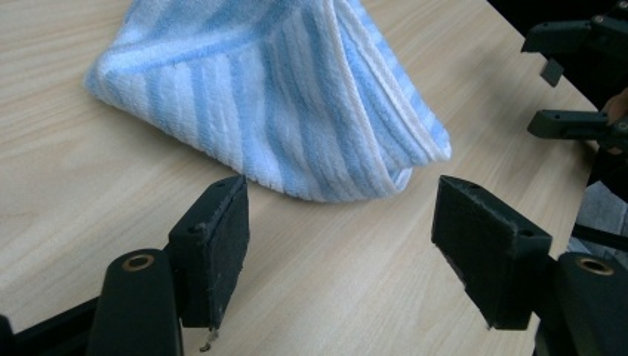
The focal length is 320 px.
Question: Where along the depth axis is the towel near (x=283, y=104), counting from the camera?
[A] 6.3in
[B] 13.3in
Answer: A

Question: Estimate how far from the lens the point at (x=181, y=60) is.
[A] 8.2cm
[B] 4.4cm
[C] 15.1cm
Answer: C

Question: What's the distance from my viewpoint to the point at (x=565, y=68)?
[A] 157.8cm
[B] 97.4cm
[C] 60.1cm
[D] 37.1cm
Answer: D

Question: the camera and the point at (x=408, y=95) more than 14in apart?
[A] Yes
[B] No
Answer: B

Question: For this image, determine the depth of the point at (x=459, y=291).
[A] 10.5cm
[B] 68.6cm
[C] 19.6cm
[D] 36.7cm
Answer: C

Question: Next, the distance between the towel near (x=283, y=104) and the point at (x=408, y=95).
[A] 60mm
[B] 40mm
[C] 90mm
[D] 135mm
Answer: A

